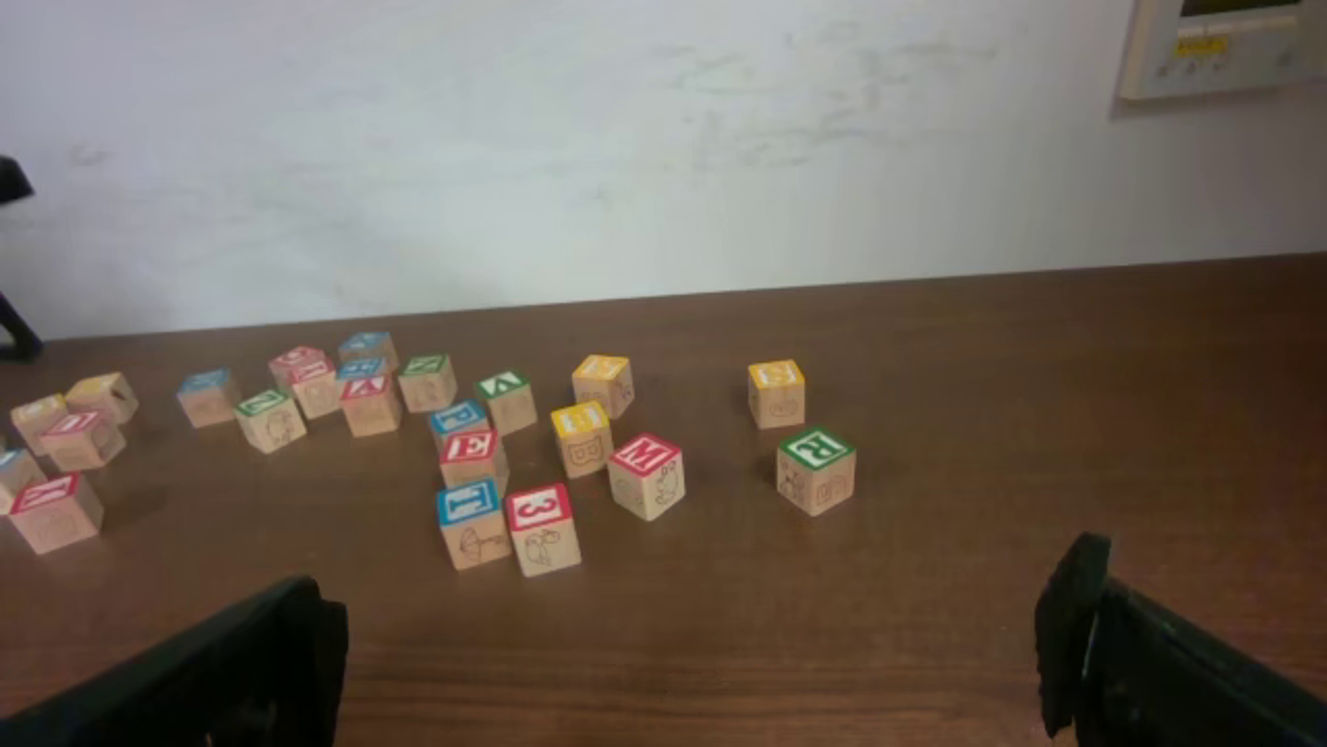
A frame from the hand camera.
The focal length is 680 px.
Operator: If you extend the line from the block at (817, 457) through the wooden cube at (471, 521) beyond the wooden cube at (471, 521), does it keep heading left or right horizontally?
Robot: left
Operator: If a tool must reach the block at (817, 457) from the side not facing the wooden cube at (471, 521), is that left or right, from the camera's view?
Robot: right
